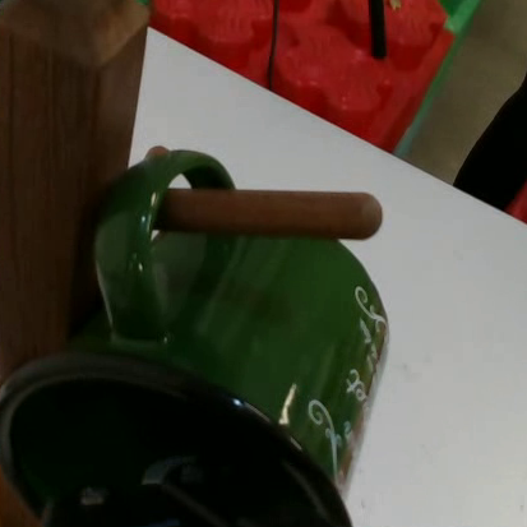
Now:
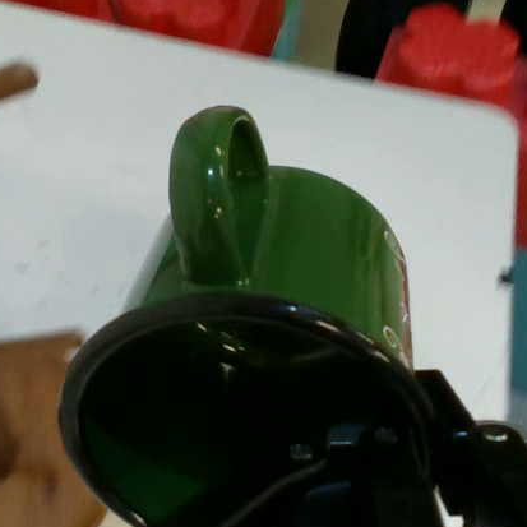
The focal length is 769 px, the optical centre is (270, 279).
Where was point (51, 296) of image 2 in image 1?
hidden
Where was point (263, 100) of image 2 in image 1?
[410, 207]
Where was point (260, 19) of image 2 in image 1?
[402, 119]
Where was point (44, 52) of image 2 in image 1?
[198, 96]
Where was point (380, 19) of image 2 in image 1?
[523, 153]
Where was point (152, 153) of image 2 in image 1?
hidden
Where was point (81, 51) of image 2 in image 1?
[235, 105]
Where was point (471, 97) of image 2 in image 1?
out of view
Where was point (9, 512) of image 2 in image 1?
out of view
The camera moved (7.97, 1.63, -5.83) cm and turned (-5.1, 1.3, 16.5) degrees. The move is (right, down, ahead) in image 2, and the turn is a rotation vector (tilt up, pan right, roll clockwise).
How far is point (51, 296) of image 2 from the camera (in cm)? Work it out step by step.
In image 1: hidden, so can't triangulate
Depth by eye ≈ 55.5 cm
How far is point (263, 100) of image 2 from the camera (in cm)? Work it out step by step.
In image 1: (410, 207)
Lens distortion: small
With the camera's turn undone = (410, 207) rotated by (5.1, -1.3, -16.5) degrees = (358, 104)
Shift in x = 358 - 263 = 95 px
Pixels from centre = 358 - 270 = 88 px
Depth = (focal length * move right - pixels from centre * move ahead) / shift = (769 * 7.97 - 88 * (-5.83)) / 95 = (6128.93 - (-513.04)) / 95 = 6641.97 / 95 = 69.9 cm
